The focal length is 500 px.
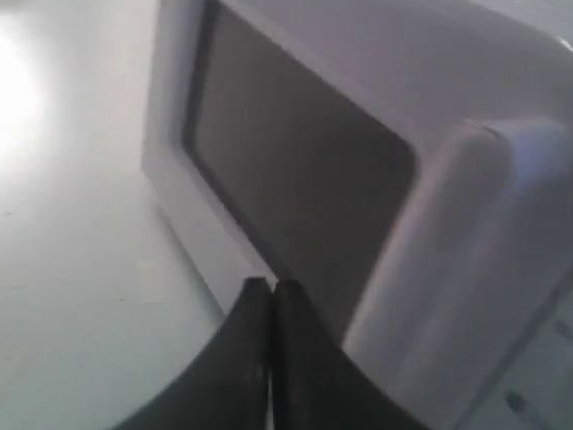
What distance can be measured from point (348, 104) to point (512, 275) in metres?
0.095

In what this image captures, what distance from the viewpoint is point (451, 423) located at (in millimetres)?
170

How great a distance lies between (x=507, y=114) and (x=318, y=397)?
0.095 meters

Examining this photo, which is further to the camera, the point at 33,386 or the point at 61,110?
the point at 61,110

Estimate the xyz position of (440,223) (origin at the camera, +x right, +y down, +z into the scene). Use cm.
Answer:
(4.1, 0.2, 13.6)

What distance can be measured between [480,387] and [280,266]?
136 millimetres

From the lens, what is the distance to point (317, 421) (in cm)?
6.7

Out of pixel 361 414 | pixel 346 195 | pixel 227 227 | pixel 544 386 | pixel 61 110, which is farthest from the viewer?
pixel 61 110

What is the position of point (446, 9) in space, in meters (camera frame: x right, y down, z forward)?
(0.047, -0.060, 0.147)

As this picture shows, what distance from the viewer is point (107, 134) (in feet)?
1.716

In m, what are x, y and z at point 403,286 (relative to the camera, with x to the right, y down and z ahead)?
(0.035, 0.021, 0.156)

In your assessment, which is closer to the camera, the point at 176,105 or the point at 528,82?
the point at 528,82

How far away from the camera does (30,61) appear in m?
0.625

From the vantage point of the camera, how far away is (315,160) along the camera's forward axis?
9.16 inches

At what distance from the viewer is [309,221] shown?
0.804ft

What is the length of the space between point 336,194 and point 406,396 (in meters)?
0.086

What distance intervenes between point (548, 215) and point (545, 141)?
0.062 ft

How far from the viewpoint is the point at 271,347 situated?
9.8 centimetres

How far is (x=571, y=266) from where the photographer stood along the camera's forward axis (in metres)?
0.126

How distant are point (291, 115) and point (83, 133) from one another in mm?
342

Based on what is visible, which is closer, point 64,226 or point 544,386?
point 544,386

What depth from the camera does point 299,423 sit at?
67 mm

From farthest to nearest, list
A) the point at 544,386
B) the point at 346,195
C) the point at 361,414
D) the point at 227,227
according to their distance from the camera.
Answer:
the point at 227,227 → the point at 346,195 → the point at 544,386 → the point at 361,414
